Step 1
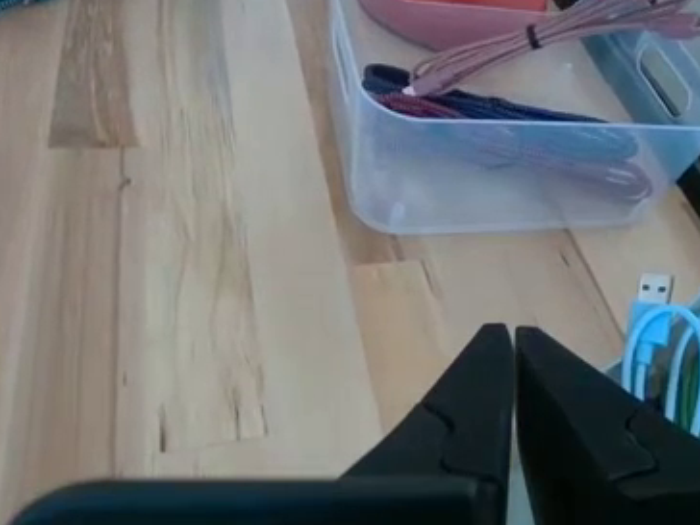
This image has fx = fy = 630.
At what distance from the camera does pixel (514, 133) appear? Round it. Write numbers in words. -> Twenty-six centimetres.
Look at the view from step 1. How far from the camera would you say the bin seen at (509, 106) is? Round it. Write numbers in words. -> Thirty-four centimetres.
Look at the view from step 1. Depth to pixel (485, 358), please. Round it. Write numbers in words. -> Nine centimetres.
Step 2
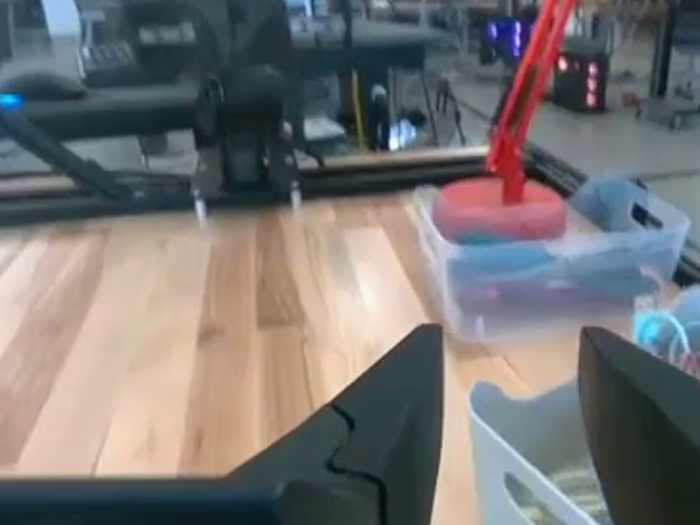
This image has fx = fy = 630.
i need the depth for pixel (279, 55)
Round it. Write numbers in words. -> Fifty-five centimetres.
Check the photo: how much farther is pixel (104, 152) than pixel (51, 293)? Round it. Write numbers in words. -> Forty-six centimetres.
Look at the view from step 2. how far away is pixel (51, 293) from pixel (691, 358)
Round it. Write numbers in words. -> Fifty centimetres.
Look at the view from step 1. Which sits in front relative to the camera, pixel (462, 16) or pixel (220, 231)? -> Pixel (220, 231).
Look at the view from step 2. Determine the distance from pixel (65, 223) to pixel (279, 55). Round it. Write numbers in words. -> Thirty-two centimetres.
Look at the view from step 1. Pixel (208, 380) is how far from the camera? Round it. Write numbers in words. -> Twenty-six centimetres.
